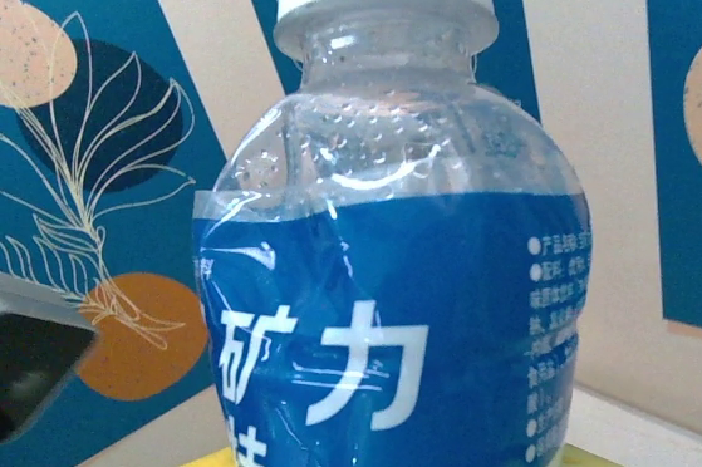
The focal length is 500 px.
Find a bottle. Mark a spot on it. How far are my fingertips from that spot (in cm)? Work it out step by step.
Where the fingertips would meet: pixel (406, 460), depth ≈ 9.4 cm
Bottle: pixel (392, 230), depth ≈ 5.0 cm
Forward = object depth − fingertip depth = 5.0 − 9.4 = -4.4 cm
Right of the fingertips ≈ -0.2 cm
Down from the fingertips ≈ -3.9 cm
Total distance = √(forward² + right² + down²) = √((-4.4)² + (-0.2)² + (-3.9)²) = 5.9 cm
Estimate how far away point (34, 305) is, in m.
0.13
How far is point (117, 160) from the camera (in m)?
0.55
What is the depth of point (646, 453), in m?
0.54
